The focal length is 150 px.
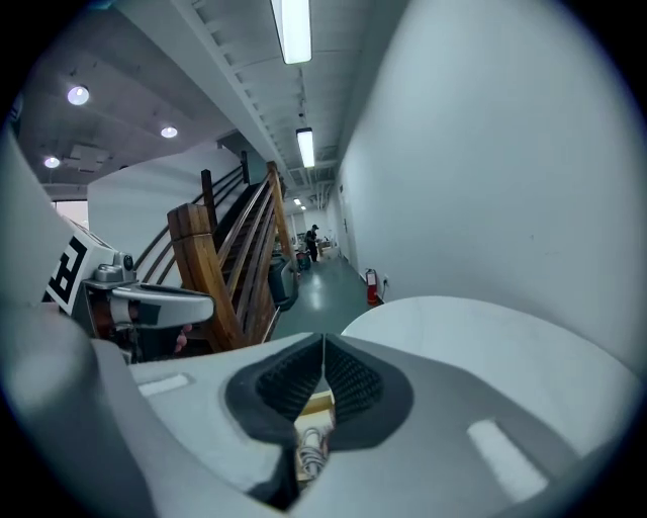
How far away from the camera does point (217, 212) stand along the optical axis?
2.930 metres

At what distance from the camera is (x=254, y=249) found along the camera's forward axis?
5.055 ft

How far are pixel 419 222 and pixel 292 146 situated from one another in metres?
2.738

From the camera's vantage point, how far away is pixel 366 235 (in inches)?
83.58

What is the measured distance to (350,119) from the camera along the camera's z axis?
160.9cm

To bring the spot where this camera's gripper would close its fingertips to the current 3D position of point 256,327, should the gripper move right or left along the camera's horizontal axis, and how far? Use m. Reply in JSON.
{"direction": "left", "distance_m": 0.657}

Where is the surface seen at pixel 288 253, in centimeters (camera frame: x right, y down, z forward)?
(-67.6, -12.8, 278.4)

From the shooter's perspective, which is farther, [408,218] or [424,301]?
[408,218]

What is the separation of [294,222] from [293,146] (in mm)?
2750

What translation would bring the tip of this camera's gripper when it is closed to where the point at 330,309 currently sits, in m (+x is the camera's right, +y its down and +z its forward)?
(0.078, 0.633, 1.979)

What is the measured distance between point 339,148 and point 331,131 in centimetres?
48.5

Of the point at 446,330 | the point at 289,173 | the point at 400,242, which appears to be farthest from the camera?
the point at 289,173

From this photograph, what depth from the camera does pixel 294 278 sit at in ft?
8.369

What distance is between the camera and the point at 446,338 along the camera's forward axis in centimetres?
31.0

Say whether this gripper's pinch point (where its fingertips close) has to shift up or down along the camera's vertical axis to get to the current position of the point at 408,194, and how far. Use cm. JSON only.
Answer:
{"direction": "up", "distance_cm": 50.0}

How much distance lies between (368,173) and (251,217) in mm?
1576

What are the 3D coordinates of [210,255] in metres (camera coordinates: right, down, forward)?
(-0.619, -0.026, 0.715)

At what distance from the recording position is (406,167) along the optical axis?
0.849m

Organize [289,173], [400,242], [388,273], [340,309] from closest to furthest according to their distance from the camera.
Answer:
[400,242] → [388,273] → [340,309] → [289,173]

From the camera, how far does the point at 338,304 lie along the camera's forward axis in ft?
7.173

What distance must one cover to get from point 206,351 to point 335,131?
3.593m

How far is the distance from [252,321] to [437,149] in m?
1.812

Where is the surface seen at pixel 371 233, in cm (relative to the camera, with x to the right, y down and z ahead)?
(58.9, -34.4, 187.0)

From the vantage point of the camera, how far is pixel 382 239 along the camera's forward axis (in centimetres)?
155.5

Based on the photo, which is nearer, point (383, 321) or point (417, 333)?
point (417, 333)

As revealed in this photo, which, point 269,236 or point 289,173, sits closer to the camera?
point 269,236

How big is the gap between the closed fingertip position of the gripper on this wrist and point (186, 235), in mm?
834
